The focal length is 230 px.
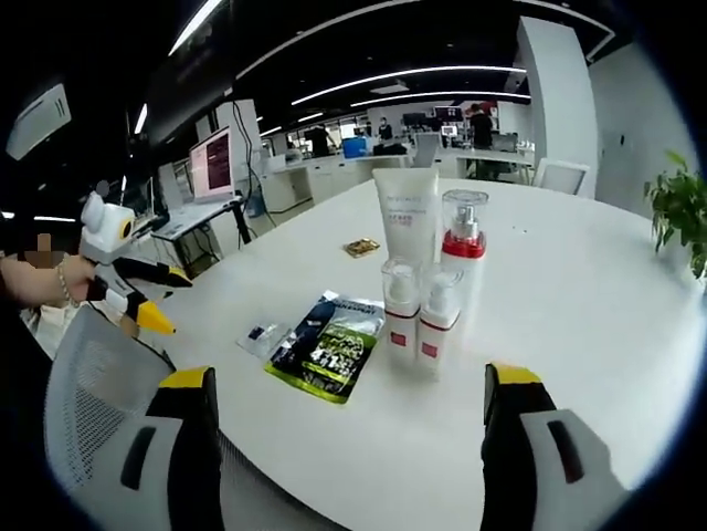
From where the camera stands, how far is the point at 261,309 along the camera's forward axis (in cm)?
36.8

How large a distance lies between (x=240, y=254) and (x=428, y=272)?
56.2 centimetres

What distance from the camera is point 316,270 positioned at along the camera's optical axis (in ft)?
1.47

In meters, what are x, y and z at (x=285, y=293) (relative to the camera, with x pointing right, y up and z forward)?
(-0.113, -0.048, 0.395)

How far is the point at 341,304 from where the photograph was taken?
341mm

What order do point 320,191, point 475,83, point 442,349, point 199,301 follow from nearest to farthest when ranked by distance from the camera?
point 442,349 < point 199,301 < point 320,191 < point 475,83

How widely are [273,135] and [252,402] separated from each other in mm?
5795

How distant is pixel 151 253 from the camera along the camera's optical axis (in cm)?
128.8

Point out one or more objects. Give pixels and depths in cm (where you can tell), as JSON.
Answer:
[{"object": "smooth white oval desk", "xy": [574, 299]}, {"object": "tall matte white tube", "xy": [405, 218], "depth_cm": 20.6}, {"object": "flat glossy green-and-black pouch", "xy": [323, 347], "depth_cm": 27.1}, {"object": "clear-capped pump bottle", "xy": [463, 240]}]

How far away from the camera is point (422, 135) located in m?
2.97

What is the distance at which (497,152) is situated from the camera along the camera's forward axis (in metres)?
2.45

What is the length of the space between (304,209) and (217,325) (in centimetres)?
343.1

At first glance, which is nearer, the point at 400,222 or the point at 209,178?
the point at 400,222

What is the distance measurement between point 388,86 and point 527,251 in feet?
18.51

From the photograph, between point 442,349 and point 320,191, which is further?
point 320,191

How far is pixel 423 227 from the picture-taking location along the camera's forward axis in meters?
0.20

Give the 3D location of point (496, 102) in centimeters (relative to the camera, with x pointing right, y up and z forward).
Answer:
(358.2, 401.3, 380.8)

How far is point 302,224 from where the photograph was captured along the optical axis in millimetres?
720
